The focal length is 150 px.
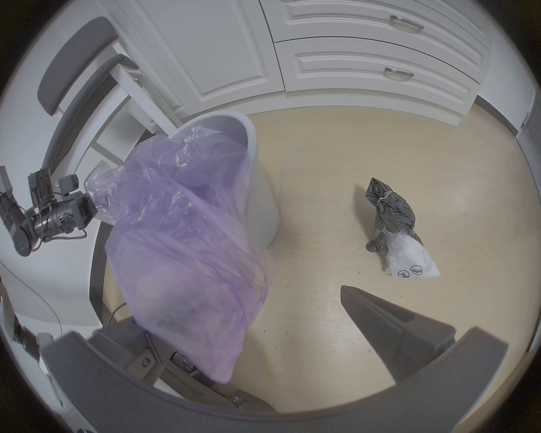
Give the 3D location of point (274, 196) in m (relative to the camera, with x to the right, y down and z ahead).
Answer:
(0.013, -0.056, 0.390)

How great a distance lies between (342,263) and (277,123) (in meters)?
0.508

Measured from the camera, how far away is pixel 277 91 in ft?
1.424

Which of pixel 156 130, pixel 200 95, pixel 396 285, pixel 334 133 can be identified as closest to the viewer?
pixel 396 285

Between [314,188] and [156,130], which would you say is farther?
[156,130]

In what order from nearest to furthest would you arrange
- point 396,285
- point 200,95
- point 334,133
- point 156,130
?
point 396,285
point 334,133
point 200,95
point 156,130

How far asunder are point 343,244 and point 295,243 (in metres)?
0.108

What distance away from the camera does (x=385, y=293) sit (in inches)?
9.41

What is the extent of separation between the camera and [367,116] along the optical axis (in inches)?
15.77

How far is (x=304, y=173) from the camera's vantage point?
39.0 cm

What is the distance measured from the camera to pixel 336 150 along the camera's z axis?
387 mm

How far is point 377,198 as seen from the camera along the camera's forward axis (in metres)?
0.250

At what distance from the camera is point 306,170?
389 millimetres

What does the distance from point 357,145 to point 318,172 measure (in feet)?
0.529

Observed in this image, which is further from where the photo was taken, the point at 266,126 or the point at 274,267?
the point at 266,126

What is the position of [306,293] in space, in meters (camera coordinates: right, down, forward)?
(0.079, 0.164, 0.288)

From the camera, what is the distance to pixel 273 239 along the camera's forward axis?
34.7cm

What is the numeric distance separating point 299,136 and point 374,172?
0.256 metres

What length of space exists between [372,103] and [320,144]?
0.306m

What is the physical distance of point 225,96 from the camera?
0.462 metres

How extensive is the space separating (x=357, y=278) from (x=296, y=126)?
497 mm

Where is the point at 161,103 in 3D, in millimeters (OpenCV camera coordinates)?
(-448, -465, 413)

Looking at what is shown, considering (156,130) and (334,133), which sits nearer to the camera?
(334,133)
